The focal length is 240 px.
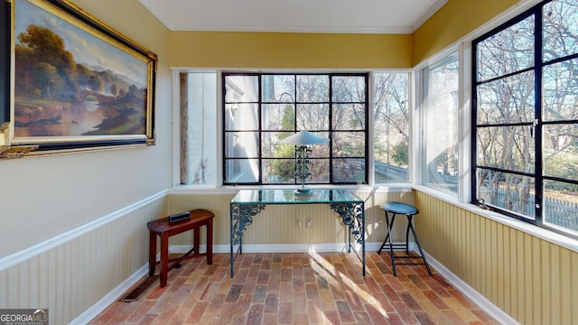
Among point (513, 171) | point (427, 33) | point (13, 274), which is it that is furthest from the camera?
point (427, 33)

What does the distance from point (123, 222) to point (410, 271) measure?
3.00 m

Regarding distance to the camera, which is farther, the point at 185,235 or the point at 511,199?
the point at 185,235

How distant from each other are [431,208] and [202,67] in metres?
3.26

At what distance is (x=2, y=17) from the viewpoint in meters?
1.27

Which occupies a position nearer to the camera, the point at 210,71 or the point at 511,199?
the point at 511,199

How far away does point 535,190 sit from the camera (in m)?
1.73

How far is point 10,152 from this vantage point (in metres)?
1.34

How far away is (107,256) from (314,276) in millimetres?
1962

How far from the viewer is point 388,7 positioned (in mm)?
2617

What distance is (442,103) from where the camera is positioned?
2693 mm

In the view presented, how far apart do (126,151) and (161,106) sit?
0.79m

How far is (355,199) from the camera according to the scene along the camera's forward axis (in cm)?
256

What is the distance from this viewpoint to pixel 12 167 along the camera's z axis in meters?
1.38

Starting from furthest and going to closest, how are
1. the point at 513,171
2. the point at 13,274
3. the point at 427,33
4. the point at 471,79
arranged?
the point at 427,33 → the point at 471,79 → the point at 513,171 → the point at 13,274

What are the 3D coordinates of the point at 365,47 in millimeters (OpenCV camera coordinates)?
(984, -1484, 3094)

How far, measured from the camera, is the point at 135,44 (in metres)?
2.31

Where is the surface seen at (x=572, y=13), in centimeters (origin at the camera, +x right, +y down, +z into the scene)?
(179, -94, 152)

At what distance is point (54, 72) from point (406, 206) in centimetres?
334

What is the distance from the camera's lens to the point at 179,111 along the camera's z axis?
3.13 metres

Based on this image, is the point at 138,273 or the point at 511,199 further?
the point at 138,273

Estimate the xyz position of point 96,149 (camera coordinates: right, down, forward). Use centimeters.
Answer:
(-153, -10, 190)

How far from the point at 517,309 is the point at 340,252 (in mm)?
1677
